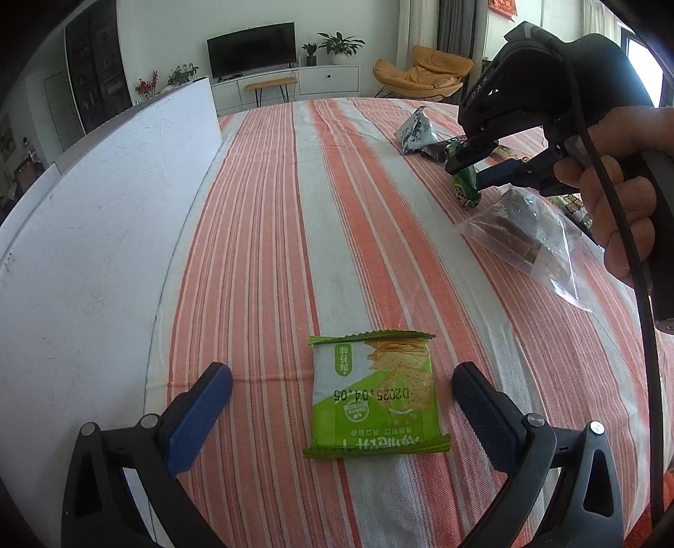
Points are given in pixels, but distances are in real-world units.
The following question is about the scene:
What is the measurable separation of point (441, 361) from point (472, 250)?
8.4cm

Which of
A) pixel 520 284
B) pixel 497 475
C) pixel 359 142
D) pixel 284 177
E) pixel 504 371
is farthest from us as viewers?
pixel 359 142

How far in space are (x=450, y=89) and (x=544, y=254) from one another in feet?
6.323

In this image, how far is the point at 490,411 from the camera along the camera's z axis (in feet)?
0.235

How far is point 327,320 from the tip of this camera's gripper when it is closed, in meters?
0.020

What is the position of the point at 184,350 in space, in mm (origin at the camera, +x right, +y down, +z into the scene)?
(-85, 33, 119)

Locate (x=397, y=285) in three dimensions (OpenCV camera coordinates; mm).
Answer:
(32, -2, 142)

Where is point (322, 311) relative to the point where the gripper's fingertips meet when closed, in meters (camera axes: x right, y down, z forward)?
(-0.009, -0.023, 0.003)

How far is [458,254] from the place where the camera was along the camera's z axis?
15.6cm

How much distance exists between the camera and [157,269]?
0.463ft

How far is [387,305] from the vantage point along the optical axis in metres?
0.135

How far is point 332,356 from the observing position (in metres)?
0.108

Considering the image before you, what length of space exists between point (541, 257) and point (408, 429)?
16.0cm

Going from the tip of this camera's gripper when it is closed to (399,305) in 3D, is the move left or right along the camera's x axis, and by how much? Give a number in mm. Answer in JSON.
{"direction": "right", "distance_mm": 31}

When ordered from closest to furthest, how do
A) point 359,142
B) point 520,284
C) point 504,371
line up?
point 504,371 → point 520,284 → point 359,142

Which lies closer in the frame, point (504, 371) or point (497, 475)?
point (497, 475)

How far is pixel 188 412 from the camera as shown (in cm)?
7.0

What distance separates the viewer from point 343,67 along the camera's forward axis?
1.829 metres

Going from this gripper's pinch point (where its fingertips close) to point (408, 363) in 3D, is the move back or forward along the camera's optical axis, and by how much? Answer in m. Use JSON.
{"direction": "back", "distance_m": 0.026}

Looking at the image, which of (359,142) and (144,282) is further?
(359,142)

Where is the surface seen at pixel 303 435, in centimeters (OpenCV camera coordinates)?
(-1.6, 6.2, 9.8)

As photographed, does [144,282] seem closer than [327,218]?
Yes

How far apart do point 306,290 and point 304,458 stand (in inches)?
3.40

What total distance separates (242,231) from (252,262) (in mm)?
33

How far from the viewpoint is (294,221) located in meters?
0.176

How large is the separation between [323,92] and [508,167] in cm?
261.6

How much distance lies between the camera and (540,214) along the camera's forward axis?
0.161m
